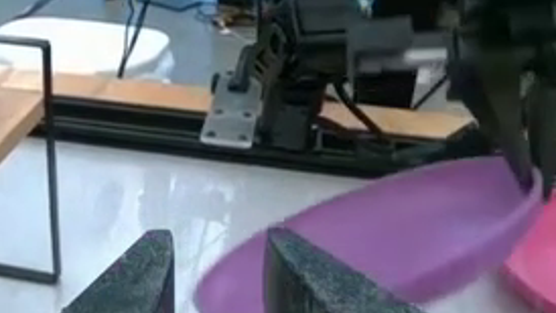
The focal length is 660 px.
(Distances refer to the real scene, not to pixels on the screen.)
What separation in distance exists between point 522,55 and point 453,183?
7.8 centimetres

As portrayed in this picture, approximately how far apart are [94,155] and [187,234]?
0.493 feet

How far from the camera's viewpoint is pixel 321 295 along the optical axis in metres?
0.080

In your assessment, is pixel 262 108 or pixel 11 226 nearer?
pixel 11 226

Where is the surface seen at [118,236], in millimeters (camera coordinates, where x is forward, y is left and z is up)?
(506, 126, -63)

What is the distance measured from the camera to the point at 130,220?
525 millimetres

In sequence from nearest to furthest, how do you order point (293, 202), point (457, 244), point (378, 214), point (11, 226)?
point (457, 244) < point (378, 214) < point (11, 226) < point (293, 202)

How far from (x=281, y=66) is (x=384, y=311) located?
21.07 inches

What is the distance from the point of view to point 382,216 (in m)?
0.393

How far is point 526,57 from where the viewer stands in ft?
1.208

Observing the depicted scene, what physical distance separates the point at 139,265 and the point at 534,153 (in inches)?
13.13

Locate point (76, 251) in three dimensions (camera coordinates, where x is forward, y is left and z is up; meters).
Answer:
(0.483, 0.154, -0.072)

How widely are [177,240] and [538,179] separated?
26.3cm

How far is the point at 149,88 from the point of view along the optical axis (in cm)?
73.7

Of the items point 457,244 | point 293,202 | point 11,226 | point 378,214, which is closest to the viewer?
point 457,244

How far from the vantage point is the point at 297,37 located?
0.567 m

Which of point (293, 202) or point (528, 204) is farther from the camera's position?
point (293, 202)

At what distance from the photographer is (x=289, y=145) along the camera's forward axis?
2.085 ft

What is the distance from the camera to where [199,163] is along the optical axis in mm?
618

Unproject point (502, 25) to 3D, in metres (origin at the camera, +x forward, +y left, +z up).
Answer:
(0.366, -0.113, 0.068)

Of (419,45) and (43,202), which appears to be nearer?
(419,45)

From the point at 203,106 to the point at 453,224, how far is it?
39.4 centimetres

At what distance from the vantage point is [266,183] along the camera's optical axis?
605mm
